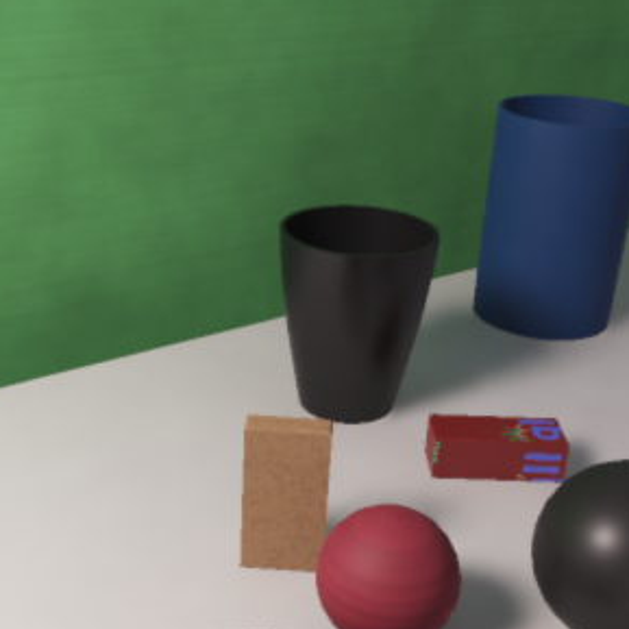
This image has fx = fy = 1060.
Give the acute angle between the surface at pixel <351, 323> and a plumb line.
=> 8 deg
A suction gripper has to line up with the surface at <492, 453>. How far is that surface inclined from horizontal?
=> 89 deg
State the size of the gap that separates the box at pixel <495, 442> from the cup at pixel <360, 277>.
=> 1.0 in
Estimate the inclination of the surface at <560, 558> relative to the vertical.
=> 13 deg
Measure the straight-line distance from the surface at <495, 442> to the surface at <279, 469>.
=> 4.1 in
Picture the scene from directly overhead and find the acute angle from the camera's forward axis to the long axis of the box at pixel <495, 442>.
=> 87 deg
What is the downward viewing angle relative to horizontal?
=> 23 deg
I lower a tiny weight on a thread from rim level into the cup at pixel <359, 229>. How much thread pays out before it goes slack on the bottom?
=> 2.9 in
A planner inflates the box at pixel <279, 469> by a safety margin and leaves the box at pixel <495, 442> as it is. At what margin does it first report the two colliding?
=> 2.7 in
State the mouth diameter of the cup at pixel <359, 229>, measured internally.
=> 2.4 in
